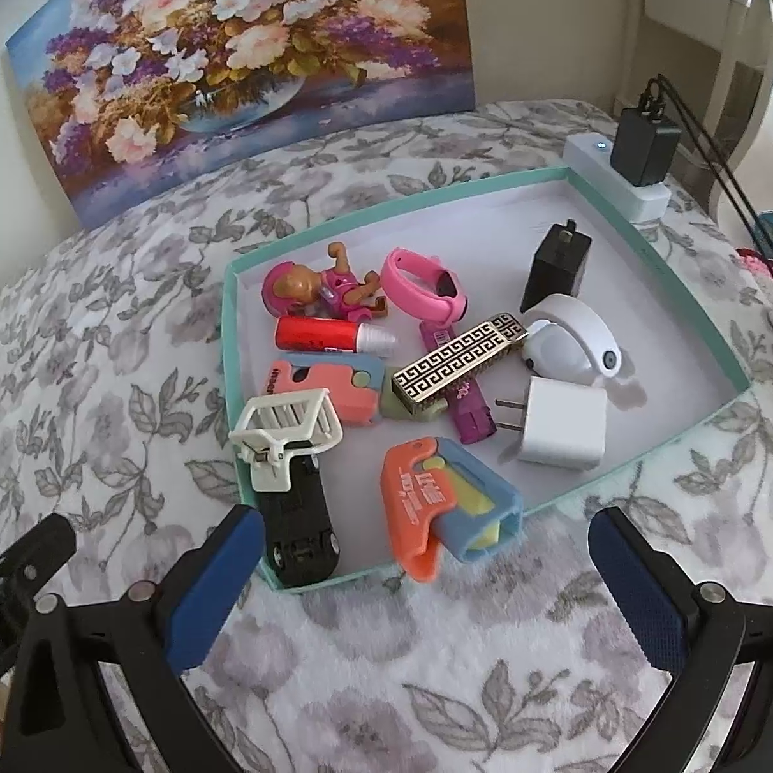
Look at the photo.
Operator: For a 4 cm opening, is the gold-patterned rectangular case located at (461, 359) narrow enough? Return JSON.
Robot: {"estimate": true}
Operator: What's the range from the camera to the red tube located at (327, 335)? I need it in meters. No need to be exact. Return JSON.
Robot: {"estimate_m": 0.22}
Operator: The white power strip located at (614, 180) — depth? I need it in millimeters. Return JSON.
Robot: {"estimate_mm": 283}
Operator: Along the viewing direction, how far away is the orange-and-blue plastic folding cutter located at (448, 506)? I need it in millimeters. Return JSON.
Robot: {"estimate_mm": 153}
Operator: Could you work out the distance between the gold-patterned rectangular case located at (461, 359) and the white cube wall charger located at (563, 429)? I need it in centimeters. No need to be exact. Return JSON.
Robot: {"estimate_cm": 6}
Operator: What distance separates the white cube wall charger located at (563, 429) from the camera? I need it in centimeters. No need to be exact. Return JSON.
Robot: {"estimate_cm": 18}
